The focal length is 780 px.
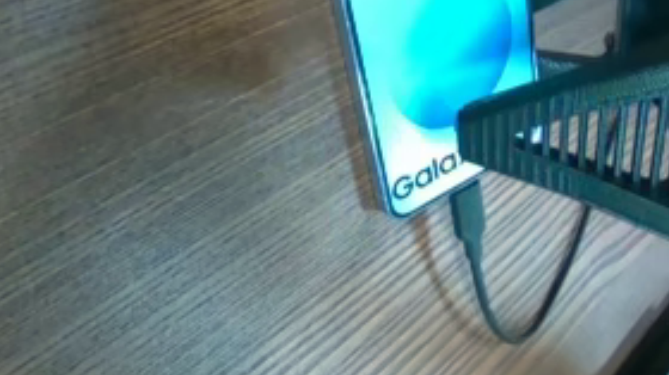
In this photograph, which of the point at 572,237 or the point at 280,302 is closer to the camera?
the point at 280,302

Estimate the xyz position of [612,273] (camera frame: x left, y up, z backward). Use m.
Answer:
(-0.163, -0.052, -0.476)

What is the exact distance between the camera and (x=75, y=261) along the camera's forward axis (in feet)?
0.592

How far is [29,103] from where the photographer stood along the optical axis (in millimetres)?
164

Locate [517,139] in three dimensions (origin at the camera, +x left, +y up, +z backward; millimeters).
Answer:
(-51, 13, -227)

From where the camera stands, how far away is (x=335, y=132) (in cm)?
24.7

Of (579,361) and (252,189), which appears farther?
(579,361)

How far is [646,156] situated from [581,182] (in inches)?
1.11

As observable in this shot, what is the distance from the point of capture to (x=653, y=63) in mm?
203

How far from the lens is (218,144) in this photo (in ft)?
0.687

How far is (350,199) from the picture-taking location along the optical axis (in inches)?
10.23

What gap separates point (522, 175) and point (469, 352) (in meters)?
0.145

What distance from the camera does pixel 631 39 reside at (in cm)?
27.9

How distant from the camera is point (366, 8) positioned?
0.233 metres

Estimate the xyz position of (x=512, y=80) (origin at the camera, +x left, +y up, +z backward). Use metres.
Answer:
(-0.058, 0.035, -0.266)

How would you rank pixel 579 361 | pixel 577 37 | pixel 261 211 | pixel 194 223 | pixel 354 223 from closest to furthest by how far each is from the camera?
pixel 194 223, pixel 261 211, pixel 354 223, pixel 577 37, pixel 579 361

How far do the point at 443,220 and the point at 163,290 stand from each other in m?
0.138

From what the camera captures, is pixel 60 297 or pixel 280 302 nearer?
pixel 60 297

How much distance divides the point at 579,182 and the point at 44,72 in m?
0.147

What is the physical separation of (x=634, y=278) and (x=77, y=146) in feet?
1.383

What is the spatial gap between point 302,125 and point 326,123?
1.1cm

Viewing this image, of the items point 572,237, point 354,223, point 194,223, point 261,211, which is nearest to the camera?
point 194,223

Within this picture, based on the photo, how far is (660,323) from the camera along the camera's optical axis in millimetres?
569
